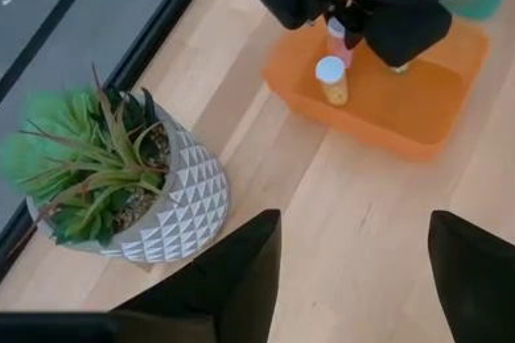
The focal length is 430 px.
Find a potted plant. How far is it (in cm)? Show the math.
Pixel: (119, 178)
Opposite edges: (54, 238), (170, 118)
Apparent size = sqrt((170 - 54)**2 + (238 - 118)**2) = 167 px
True size ~ 12.2 cm
Distance = focal length * true size / apparent size = 430 * 12.2 / 167 = 31.4 cm
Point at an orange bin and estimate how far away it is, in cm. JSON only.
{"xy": [398, 114], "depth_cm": 44.5}
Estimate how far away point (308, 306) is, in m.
0.40
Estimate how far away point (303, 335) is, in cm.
38.8
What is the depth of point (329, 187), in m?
0.43
